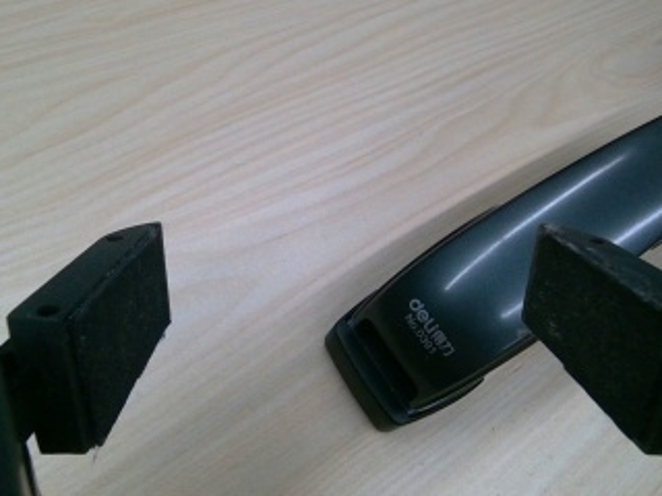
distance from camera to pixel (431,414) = 17.9 centimeters
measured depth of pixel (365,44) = 28.0 centimeters
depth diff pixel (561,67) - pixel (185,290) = 12.4 centimeters
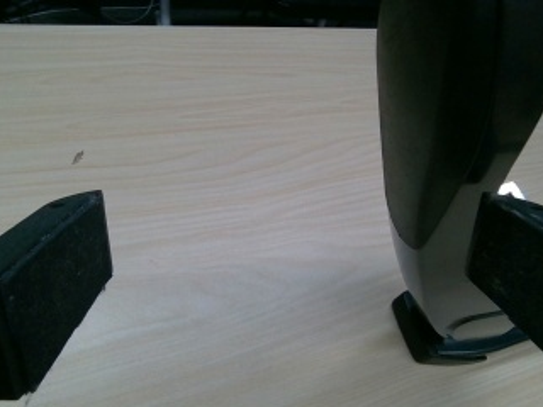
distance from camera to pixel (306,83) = 41.8 centimeters
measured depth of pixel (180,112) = 34.7 centimeters
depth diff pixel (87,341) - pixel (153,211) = -6.4 centimeters
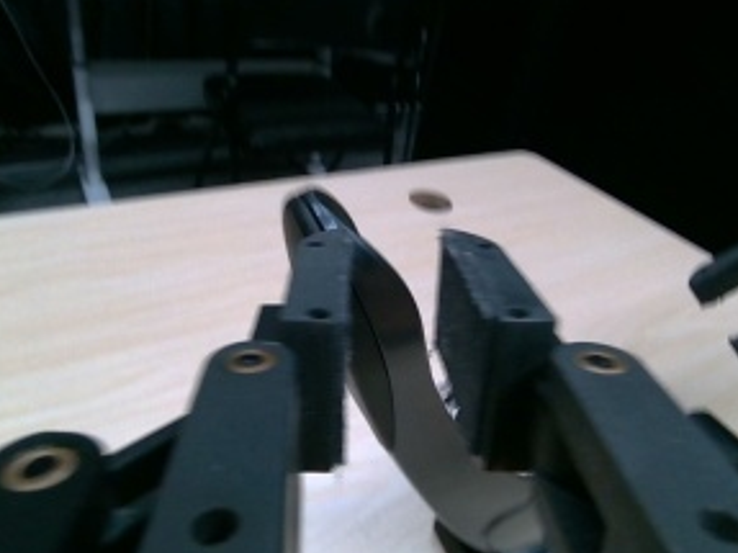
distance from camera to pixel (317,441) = 8.4 centimeters
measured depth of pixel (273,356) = 7.3 centimeters
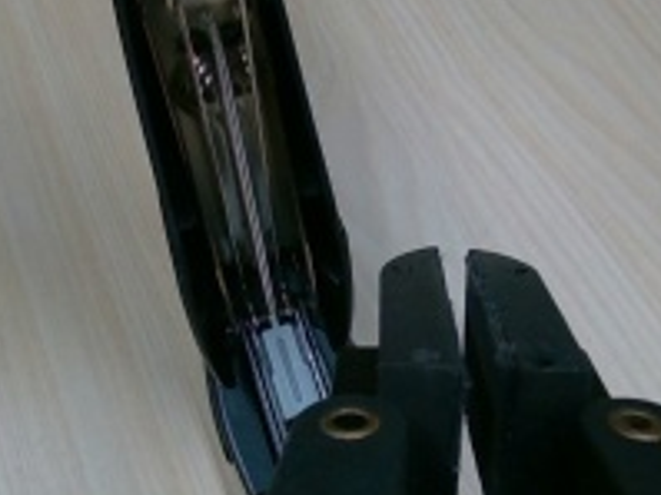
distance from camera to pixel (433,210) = 29.3 centimeters
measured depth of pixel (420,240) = 28.7 centimeters
